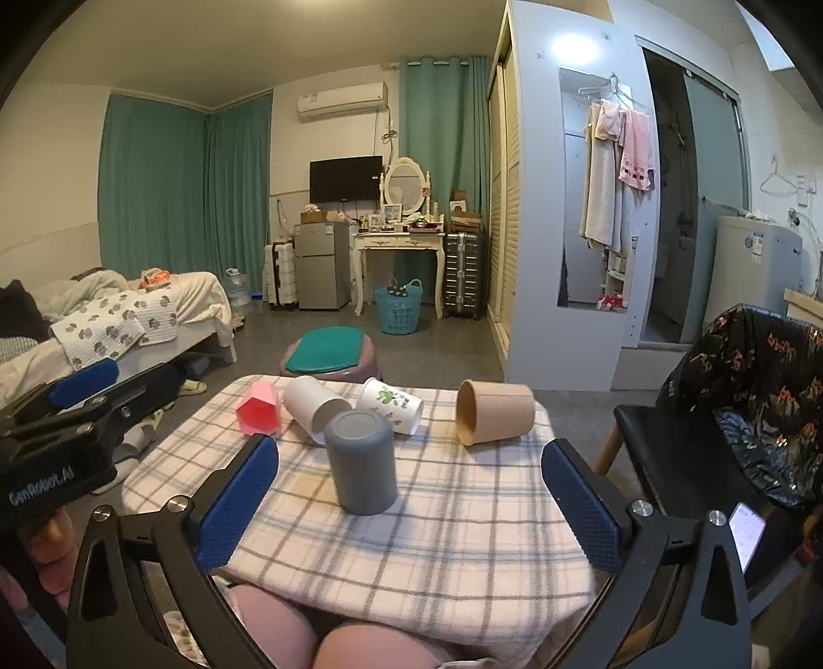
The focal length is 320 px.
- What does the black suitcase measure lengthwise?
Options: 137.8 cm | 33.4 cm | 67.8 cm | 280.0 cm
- 67.8 cm
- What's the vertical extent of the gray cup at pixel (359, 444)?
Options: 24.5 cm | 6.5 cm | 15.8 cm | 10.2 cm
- 10.2 cm
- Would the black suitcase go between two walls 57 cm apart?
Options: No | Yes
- Yes
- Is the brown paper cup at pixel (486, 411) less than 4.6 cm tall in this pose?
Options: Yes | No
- No
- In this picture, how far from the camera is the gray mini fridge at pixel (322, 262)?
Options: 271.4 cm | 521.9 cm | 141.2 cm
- 271.4 cm
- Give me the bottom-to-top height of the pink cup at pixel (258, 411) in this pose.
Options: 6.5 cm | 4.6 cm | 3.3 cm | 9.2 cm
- 6.5 cm
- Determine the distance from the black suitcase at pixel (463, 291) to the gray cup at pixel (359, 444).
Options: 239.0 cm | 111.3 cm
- 239.0 cm
